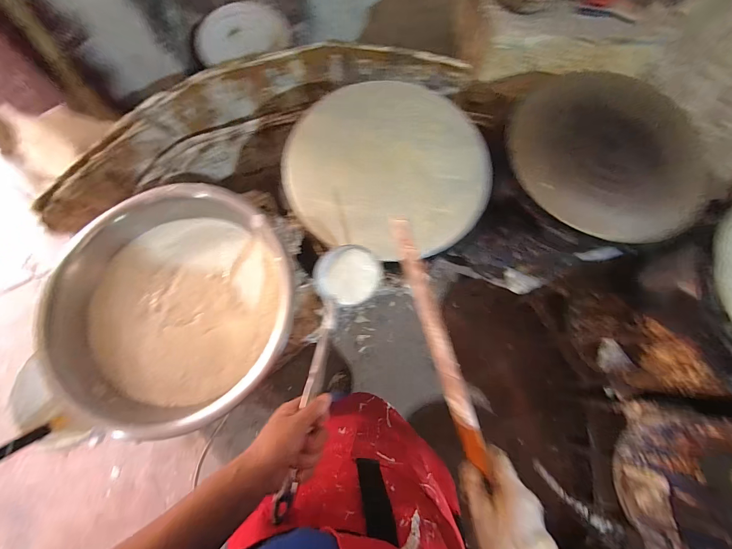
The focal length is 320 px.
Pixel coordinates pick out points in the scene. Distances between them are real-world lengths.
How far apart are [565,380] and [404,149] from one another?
3.850 ft

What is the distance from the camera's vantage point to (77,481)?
1316 millimetres

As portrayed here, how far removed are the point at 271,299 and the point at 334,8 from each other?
4.076 feet

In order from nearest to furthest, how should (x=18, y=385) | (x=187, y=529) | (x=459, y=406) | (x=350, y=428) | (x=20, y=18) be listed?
1. (x=187, y=529)
2. (x=459, y=406)
3. (x=350, y=428)
4. (x=18, y=385)
5. (x=20, y=18)

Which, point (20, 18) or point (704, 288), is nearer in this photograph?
point (704, 288)

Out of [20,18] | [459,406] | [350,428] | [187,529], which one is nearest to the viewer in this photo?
[187,529]

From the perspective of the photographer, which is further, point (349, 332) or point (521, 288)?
point (349, 332)

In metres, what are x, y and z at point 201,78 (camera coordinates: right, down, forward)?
(-0.407, -0.484, 0.790)

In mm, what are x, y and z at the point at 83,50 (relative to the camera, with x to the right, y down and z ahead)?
(-1037, -825, 1177)

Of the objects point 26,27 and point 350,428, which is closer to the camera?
point 350,428

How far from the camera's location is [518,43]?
0.77 metres

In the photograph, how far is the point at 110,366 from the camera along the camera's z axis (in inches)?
26.93

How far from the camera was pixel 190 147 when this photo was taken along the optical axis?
83.1cm

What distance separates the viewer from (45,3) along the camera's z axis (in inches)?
40.60

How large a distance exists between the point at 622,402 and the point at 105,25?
2187mm

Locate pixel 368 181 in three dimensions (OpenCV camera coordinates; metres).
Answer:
(0.005, -0.176, 0.606)

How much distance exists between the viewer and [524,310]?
140.5cm

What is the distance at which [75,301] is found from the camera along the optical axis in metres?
0.69

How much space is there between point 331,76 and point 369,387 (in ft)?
3.73

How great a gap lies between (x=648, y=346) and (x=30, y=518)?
7.370 feet

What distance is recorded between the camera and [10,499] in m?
1.29

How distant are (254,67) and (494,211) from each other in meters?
0.71

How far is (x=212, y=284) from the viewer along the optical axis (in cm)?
74.1
